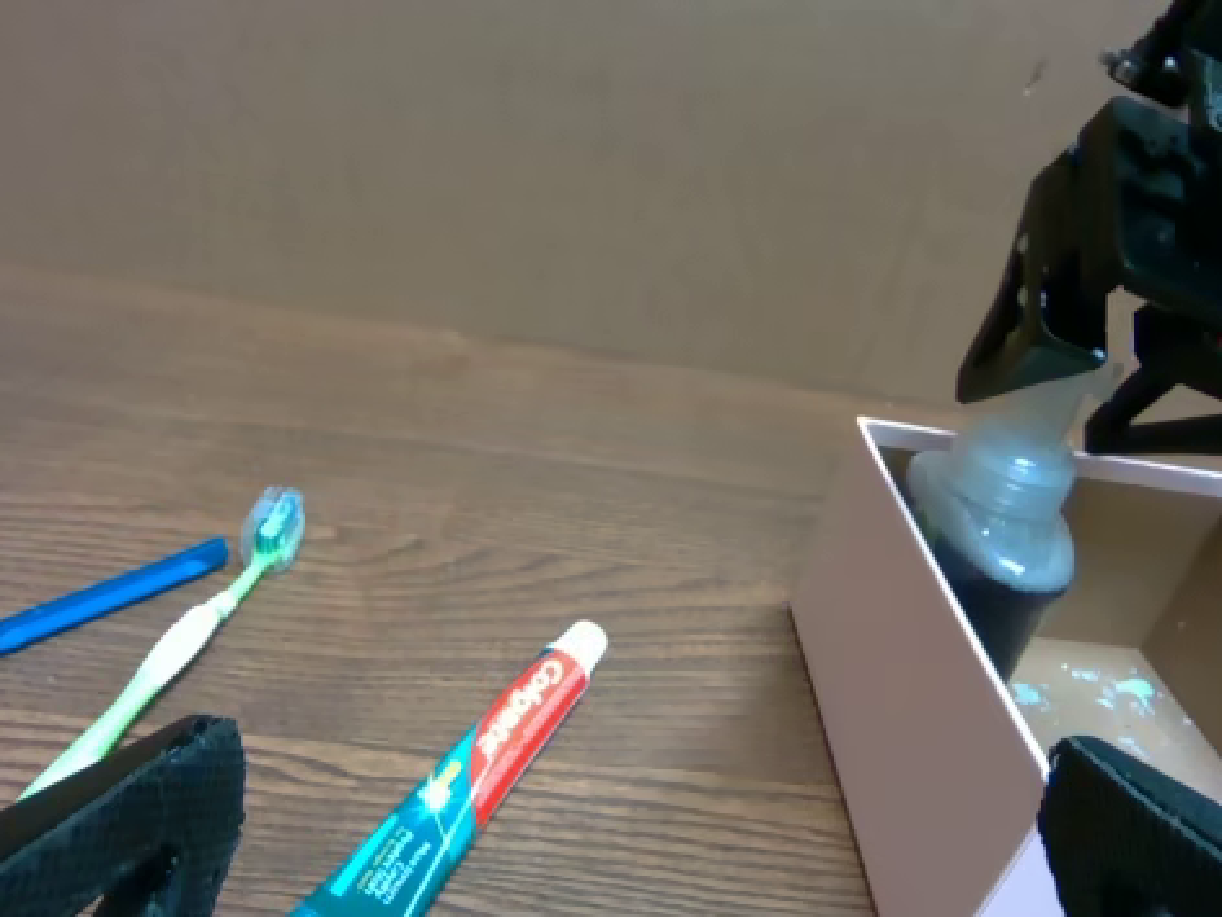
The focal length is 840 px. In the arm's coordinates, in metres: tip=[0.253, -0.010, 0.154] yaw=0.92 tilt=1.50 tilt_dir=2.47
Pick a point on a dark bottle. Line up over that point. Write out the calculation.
Dark bottle: pixel (1005, 542)
Going straight down, the gripper lands: below the image
Error right in the image ~ 0.137 m
Error up in the image ~ 0.163 m
Image right, in the arm's axes = (cos(yaw), sin(yaw)) = (cos(0.92), sin(0.92)) = (0.606, 0.796)
Image up, in the arm's axes = (-sin(yaw), cos(yaw)) = (-0.796, 0.606)
Move = error right * image right + error up * image up = 0.137 * (0.606, 0.796) + 0.163 * (-0.796, 0.606) = (-0.047, 0.208) m
Goal = tip + move = (0.253, -0.010) + (-0.047, 0.208) = (0.206, 0.198) m
Distance to move = sqrt((-0.047)**2 + 0.208**2) = 0.213 m
Lined up before the move (within 0.02 m)? 0.213 >= 0.02, so no
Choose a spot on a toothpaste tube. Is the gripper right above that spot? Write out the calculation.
Toothpaste tube: pixel (467, 775)
Going straight down, the gripper lands: below the image
Error right in the image ~ -0.025 m
Error up in the image ~ 0.119 m
Image right, in the arm's axes = (cos(yaw), sin(yaw)) = (cos(0.92), sin(0.92)) = (0.606, 0.796)
Image up, in the arm's axes = (-sin(yaw), cos(yaw)) = (-0.796, 0.606)
Move = error right * image right + error up * image up = -0.025 * (0.606, 0.796) + 0.119 * (-0.796, 0.606) = (-0.110, 0.052) m
Goal = tip + move = (0.253, -0.010) + (-0.110, 0.052) = (0.143, 0.042) m
Distance to move = sqrt((-0.110)**2 + 0.052**2) = 0.122 m
Lined up (within 0.02 m)? 0.122 >= 0.02, so no
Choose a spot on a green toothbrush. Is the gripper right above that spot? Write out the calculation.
Green toothbrush: pixel (198, 622)
Going straight down, the gripper lands: below the image
Error right in the image ~ -0.136 m
Error up in the image ~ 0.177 m
Image right, in the arm's axes = (cos(yaw), sin(yaw)) = (cos(0.92), sin(0.92)) = (0.606, 0.796)
Image up, in the arm's axes = (-sin(yaw), cos(yaw)) = (-0.796, 0.606)
Move = error right * image right + error up * image up = -0.136 * (0.606, 0.796) + 0.177 * (-0.796, 0.606) = (-0.223, -0.001) m
Goal = tip + move = (0.253, -0.010) + (-0.223, -0.001) = (0.030, -0.011) m
Distance to move = sqrt((-0.223)**2 + (-0.001)**2) = 0.223 m
Lined up (within 0.02 m)? 0.223 >= 0.02, so no
